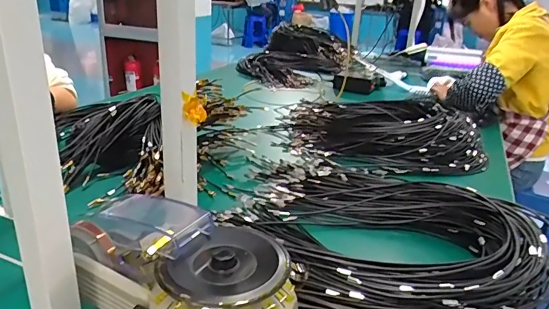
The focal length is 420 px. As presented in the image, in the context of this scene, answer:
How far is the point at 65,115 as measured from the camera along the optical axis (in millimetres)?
1180

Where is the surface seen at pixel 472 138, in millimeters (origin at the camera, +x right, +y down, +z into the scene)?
(490, -41, 1040)

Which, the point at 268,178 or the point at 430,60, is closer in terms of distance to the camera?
the point at 268,178

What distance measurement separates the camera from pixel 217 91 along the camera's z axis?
1.024 m

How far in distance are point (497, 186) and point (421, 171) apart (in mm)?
186

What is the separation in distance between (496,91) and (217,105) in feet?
2.860

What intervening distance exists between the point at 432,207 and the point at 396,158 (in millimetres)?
297

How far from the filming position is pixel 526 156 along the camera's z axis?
1.472 m

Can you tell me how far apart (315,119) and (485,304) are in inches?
30.12

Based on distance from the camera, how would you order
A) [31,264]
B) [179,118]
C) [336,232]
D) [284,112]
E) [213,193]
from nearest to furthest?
[31,264] → [179,118] → [336,232] → [213,193] → [284,112]

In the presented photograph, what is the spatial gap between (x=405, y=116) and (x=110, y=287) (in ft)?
3.276

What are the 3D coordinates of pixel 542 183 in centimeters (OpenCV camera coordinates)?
(98.1, 10.5, 153.2)

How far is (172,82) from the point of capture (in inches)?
18.65

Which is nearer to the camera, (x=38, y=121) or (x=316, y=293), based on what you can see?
(x=38, y=121)

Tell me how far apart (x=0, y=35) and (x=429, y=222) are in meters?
0.652

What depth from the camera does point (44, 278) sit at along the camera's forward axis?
1.201 feet

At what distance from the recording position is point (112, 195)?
777 millimetres

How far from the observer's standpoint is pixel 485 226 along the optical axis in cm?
65.4

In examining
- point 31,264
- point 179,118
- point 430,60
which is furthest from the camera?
point 430,60

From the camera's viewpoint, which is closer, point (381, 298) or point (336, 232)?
point (381, 298)

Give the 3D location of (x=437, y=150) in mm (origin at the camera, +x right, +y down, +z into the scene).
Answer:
(387, -11, 997)

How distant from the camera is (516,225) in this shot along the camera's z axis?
59.3 cm

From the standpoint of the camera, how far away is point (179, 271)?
0.363 meters
